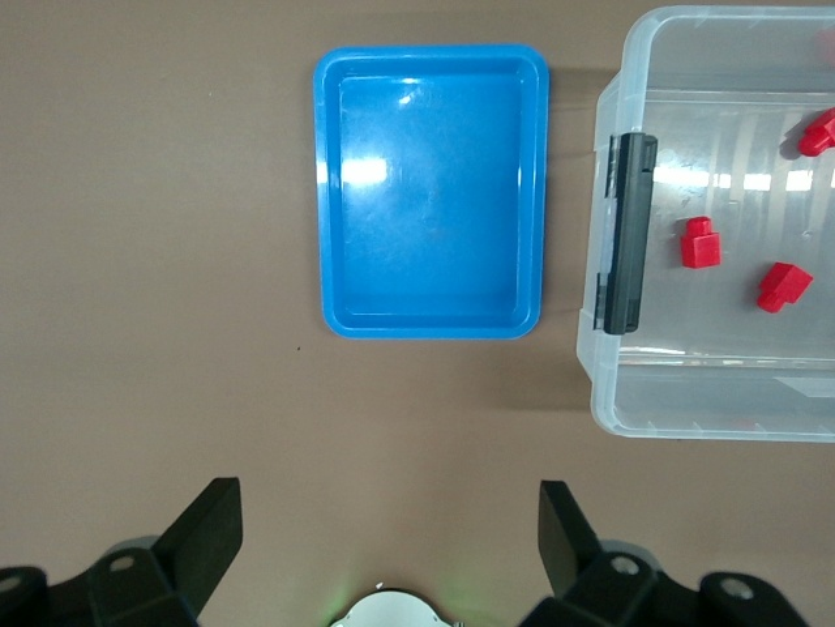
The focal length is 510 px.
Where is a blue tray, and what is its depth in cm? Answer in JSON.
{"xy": [431, 133], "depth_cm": 59.9}
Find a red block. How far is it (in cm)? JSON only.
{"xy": [699, 242], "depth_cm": 58.2}
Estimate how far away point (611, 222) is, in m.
0.459
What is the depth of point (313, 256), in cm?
63.3
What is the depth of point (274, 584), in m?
0.732
